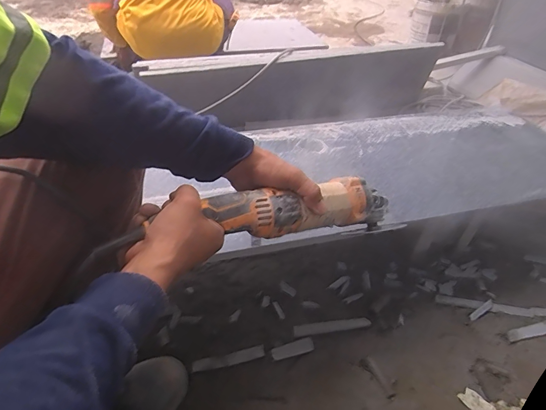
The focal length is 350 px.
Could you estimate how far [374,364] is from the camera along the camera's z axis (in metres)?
0.620

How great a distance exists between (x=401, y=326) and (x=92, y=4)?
1557 mm

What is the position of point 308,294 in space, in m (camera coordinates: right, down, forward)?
(0.074, 0.184, 0.731)

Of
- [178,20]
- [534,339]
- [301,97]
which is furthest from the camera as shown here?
[178,20]

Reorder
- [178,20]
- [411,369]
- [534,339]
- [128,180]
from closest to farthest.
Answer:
[128,180], [411,369], [534,339], [178,20]

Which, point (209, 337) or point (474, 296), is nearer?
point (209, 337)

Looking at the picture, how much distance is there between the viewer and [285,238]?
0.582 m

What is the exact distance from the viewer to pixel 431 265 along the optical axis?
0.806 metres

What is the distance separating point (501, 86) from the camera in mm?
1458

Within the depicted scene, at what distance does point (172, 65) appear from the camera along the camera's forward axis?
3.514 feet

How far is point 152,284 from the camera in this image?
0.309 metres

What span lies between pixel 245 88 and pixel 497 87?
1086 millimetres

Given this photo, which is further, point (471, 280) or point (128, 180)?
point (471, 280)

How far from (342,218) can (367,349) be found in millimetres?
280

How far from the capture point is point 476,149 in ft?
2.712

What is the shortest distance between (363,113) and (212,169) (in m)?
0.757

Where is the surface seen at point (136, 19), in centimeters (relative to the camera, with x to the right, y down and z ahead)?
(-49.4, -66.9, 128.7)

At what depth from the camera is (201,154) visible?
1.464ft

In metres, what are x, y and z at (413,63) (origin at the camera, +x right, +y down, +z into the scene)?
(0.498, -0.502, 1.250)

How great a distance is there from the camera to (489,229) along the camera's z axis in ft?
2.862

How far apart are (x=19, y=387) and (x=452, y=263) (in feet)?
2.667

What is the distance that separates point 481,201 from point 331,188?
1.147 feet

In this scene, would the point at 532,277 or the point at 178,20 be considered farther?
the point at 178,20
